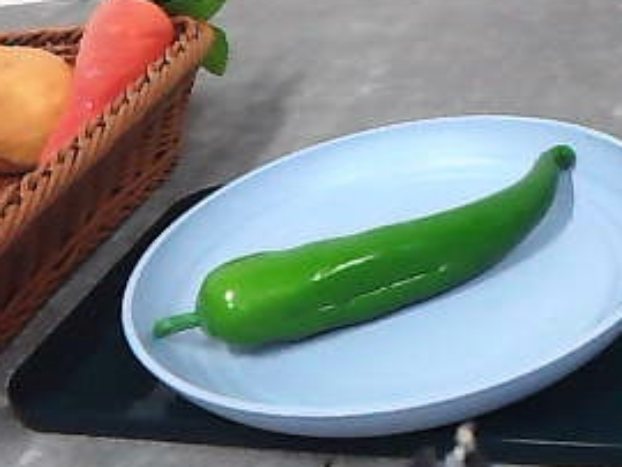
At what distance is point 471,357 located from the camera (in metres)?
0.332

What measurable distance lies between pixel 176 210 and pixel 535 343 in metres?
0.201

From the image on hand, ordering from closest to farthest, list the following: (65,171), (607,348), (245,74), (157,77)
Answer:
(607,348) < (65,171) < (157,77) < (245,74)

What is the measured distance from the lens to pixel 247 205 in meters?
0.424

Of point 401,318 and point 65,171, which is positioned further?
point 65,171

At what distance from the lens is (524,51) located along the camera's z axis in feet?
1.863

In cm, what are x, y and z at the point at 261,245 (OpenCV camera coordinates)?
(-1.9, 0.5, 41.4)

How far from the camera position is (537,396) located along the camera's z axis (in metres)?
0.309

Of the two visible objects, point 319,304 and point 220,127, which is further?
point 220,127

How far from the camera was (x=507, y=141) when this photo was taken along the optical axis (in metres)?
0.420

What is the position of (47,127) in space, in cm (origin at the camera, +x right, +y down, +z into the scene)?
(-11.8, -4.8, 49.7)

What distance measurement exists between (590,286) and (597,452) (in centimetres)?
7.6

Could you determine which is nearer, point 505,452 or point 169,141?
point 505,452

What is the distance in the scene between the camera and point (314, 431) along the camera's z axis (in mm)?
297

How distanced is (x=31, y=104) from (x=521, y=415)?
11.51 inches

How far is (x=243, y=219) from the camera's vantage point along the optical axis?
42.1cm

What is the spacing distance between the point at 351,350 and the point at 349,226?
8.1cm

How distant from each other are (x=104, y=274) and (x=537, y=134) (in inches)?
7.51

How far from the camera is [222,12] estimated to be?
74.8 centimetres

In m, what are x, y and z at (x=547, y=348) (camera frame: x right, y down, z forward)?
(0.075, 0.037, 0.323)

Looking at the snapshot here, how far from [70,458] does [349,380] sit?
94 millimetres

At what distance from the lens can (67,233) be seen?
17.17 inches

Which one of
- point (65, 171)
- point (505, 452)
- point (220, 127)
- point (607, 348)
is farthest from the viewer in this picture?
point (220, 127)
